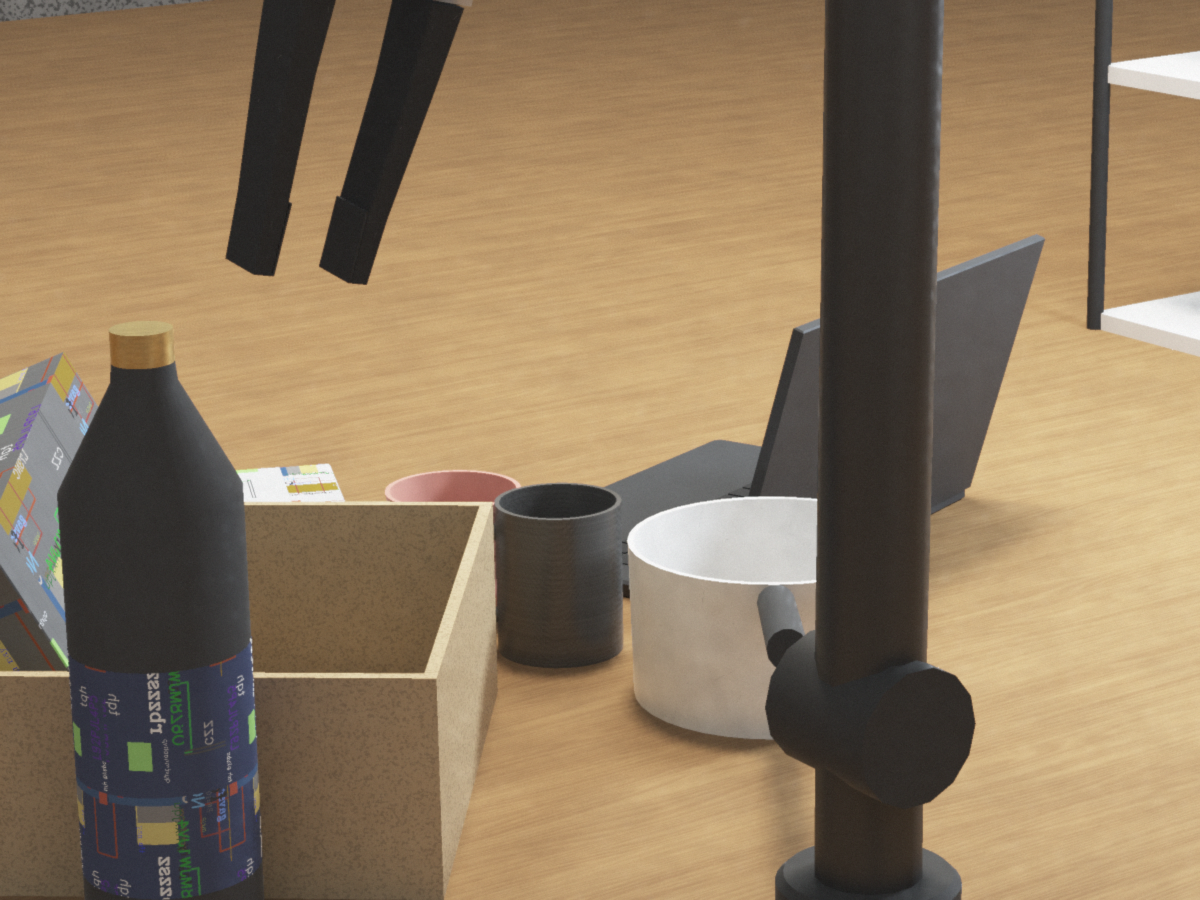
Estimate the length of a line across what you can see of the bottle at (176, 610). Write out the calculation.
Actual size ≈ 8.7 cm
Edge pixels: (65, 617), (249, 607)
Size in the image = sqrt((249 - 65)^2 + (617 - 607)^2) = 184 px
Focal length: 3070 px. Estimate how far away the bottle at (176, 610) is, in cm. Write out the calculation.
Depth = focal length * actual size / size in the image = 3070 * 8.7 / 184 = 145.2 cm
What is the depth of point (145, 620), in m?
1.435
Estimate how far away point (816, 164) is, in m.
3.458
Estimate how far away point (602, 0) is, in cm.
479.5
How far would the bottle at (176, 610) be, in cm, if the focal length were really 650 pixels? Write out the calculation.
Depth = focal length * actual size / size in the image = 650 * 8.7 / 184 = 30.7 cm
